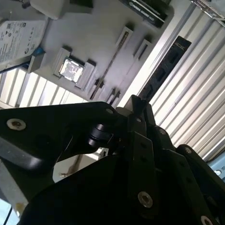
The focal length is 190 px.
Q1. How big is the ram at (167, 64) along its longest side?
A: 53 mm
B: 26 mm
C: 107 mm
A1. A: 53 mm

